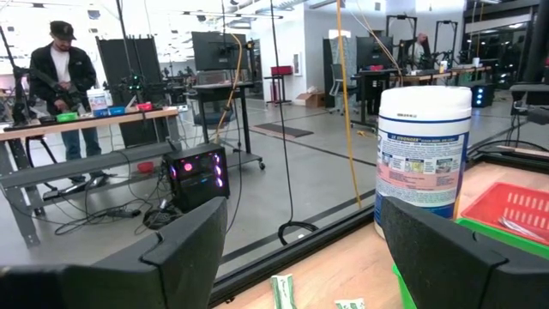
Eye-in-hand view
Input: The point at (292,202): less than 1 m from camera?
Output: no
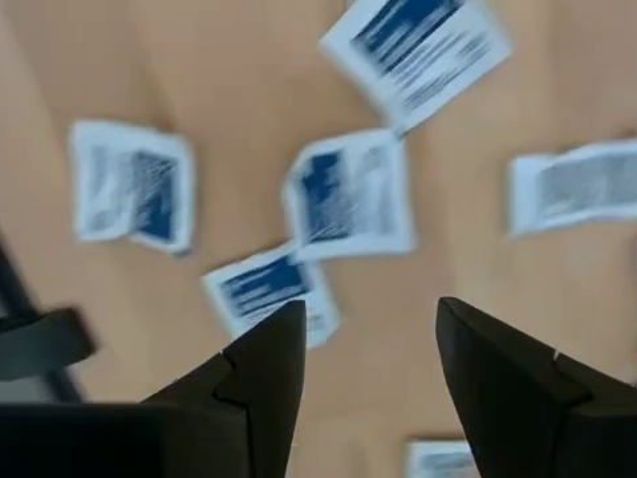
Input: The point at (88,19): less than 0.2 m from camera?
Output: yes
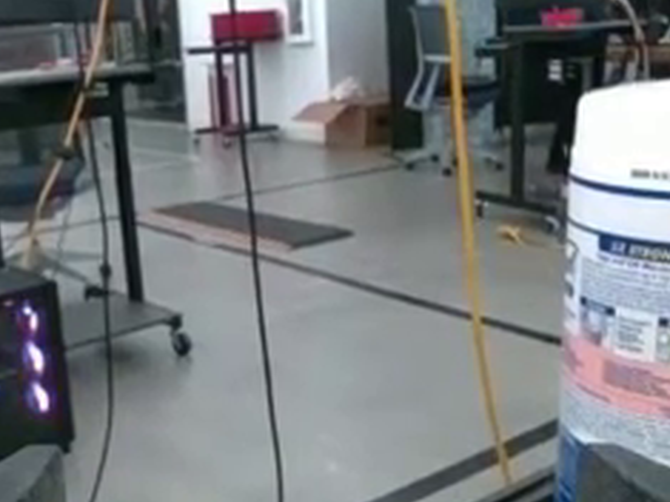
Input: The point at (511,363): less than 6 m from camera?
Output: yes
